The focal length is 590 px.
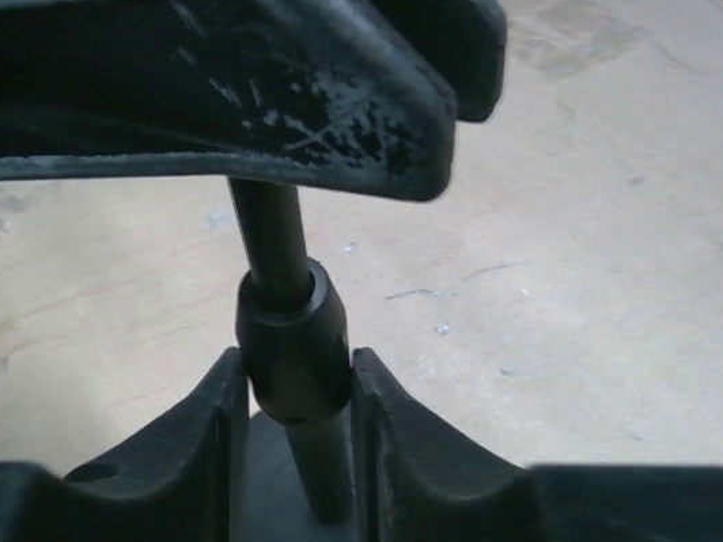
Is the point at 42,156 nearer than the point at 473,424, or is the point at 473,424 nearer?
the point at 42,156

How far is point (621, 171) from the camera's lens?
0.335 meters

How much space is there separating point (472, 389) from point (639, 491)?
23.6cm

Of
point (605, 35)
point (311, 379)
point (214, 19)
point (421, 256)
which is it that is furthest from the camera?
point (605, 35)

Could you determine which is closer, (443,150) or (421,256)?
(443,150)

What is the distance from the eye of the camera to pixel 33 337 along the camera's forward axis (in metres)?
0.308

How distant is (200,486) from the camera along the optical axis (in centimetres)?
6.8

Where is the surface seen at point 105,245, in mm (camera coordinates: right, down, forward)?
(-155, -16, 345)

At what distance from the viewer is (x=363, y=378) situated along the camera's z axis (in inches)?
4.60

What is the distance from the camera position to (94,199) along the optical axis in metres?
0.372

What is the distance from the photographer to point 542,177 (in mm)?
338

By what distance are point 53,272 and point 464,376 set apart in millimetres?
243

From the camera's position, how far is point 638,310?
281 millimetres

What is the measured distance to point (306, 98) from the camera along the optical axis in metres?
0.062

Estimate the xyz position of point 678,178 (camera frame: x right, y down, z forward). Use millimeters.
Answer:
(166, -48, 327)

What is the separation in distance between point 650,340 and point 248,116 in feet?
0.826

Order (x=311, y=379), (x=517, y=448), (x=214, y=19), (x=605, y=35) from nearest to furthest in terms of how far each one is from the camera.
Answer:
(x=214, y=19), (x=311, y=379), (x=517, y=448), (x=605, y=35)

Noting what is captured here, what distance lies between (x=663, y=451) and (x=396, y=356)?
115 mm

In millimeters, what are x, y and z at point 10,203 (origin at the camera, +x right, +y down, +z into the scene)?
(-238, -46, 380)

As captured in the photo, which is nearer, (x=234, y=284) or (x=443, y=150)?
(x=443, y=150)

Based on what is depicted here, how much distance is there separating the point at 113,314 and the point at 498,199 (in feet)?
0.721

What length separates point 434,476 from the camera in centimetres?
7.1

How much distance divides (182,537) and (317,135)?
0.145ft
